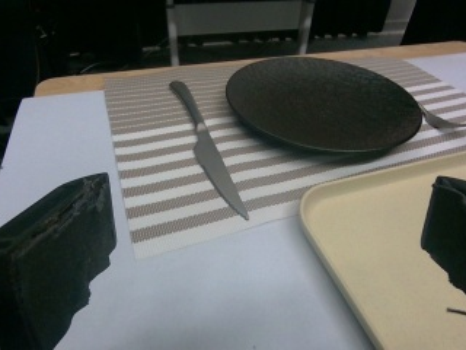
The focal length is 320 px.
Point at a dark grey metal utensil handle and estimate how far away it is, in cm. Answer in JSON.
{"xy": [179, 88], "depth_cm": 37.8}
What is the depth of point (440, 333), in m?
0.177
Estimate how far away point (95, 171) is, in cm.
26.8
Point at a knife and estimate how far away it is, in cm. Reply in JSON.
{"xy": [210, 159], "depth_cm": 28.5}
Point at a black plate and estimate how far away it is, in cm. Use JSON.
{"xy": [316, 102], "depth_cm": 36.2}
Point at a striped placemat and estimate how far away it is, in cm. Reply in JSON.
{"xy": [179, 215], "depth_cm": 23.7}
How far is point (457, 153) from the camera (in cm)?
29.0
